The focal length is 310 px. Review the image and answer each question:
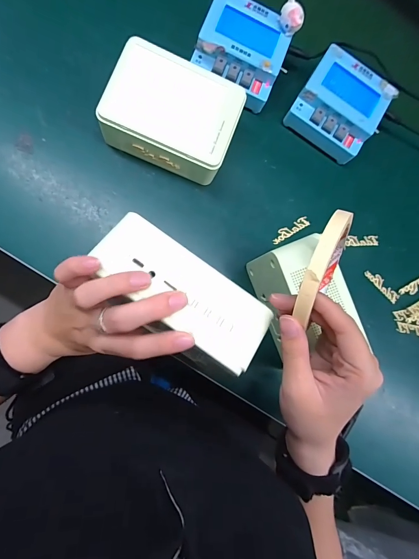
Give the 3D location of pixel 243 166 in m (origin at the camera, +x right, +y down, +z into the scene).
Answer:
(0.043, -0.144, 0.398)

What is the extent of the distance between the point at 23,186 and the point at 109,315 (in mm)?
236

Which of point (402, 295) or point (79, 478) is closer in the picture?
point (79, 478)

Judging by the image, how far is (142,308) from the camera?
0.675ft

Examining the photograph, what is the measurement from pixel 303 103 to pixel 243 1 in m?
0.135

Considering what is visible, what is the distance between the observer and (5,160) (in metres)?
0.347

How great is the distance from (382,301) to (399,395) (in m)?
0.121

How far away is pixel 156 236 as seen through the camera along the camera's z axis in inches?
9.10

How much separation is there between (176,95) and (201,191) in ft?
0.347

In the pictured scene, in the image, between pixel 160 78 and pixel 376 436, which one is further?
pixel 376 436

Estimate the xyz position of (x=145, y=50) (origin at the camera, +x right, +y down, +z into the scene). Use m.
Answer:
(-0.068, -0.244, 0.332)

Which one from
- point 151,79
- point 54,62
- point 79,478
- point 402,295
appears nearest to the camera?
point 79,478

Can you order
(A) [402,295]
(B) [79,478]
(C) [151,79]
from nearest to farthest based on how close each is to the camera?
(B) [79,478]
(C) [151,79]
(A) [402,295]

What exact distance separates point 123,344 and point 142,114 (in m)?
0.244

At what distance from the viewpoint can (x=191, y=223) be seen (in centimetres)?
38.8

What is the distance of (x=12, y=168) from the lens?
0.347 metres

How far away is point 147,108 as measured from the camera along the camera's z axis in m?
0.328

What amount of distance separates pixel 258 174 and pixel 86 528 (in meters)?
0.378

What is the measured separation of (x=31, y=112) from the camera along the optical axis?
355 millimetres

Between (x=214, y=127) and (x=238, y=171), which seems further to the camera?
(x=238, y=171)

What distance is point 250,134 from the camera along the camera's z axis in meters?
0.403

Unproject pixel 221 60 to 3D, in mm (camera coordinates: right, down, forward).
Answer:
(13, -259, 369)

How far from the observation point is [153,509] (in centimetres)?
17.0
